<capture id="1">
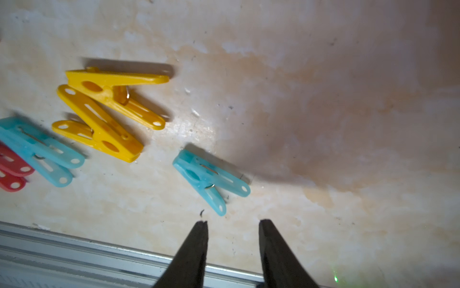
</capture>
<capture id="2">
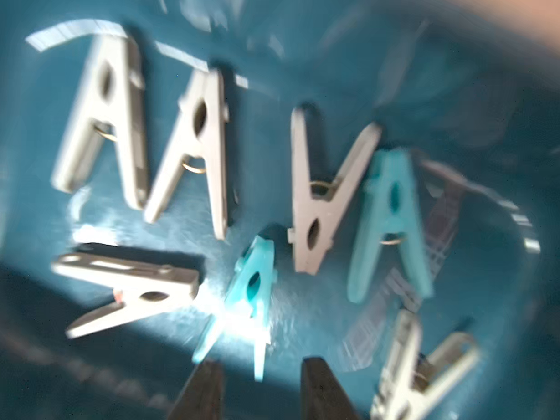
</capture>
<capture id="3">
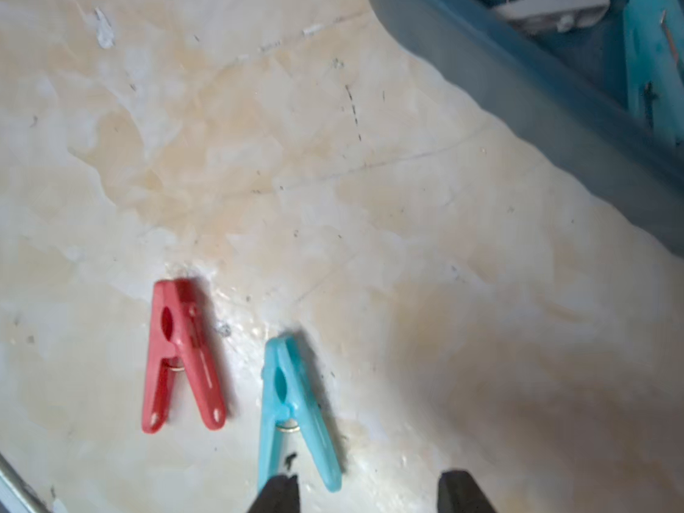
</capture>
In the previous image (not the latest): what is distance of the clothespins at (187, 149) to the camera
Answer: roughly 0.109 meters
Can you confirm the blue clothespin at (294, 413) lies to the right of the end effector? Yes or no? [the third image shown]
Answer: no
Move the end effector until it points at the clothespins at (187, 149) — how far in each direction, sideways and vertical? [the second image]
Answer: left: 0.025 meters, up: 0.058 meters
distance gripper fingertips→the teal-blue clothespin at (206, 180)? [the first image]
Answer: roughly 0.034 meters
